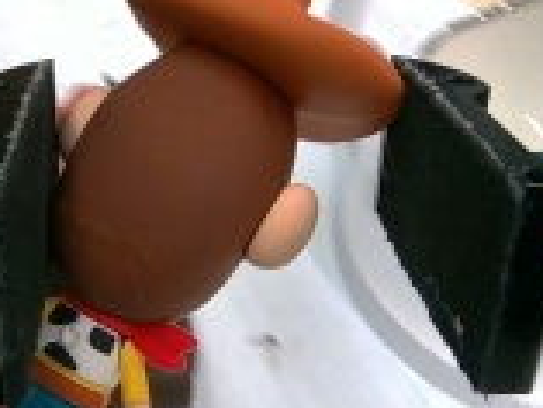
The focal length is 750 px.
The estimated depth of the spot at pixel [371, 70] from the camera is 102 mm.
The depth at the spot at pixel [247, 274] is 316 mm.
Of the two, the spot at pixel [299, 88] and the spot at pixel [447, 53], the farther is the spot at pixel [447, 53].
The range from the camera to the spot at pixel [188, 395] is 273 mm.
Comparing how far the spot at pixel [36, 236] and the spot at pixel [271, 326] are from the camera, the nearer is the spot at pixel [36, 236].
